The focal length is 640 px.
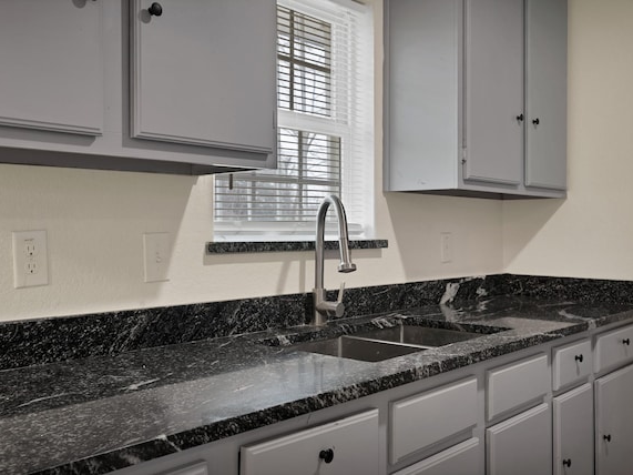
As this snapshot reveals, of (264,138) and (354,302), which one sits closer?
(264,138)

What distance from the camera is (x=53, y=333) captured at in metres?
1.47

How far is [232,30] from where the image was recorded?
150 cm

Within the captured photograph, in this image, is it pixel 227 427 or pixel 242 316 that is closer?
pixel 227 427

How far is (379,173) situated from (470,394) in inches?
39.0

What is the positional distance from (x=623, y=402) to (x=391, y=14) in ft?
5.69

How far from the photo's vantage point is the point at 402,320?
2217mm

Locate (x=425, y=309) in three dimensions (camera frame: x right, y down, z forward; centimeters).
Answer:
(42, 28, 248)

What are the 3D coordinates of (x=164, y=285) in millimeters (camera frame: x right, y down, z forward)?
(-409, 130, 1716)

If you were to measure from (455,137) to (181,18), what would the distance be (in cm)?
115

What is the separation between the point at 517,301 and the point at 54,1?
7.16ft

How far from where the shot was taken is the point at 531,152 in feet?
8.41

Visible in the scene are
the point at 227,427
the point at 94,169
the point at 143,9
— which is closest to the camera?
the point at 227,427

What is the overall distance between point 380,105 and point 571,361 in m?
1.13

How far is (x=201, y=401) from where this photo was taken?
1.15 m

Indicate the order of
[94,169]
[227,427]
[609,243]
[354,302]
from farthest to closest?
[609,243] → [354,302] → [94,169] → [227,427]

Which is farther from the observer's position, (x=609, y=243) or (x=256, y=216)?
(x=609, y=243)

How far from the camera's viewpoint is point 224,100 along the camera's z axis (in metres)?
1.48

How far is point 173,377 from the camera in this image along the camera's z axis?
1.33 meters

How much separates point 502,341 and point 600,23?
1.67 m

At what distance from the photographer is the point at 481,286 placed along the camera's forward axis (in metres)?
2.88

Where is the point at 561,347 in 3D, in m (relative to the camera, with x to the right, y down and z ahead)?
(0.80, 0.36, 2.08)

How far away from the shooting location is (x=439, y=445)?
5.20ft
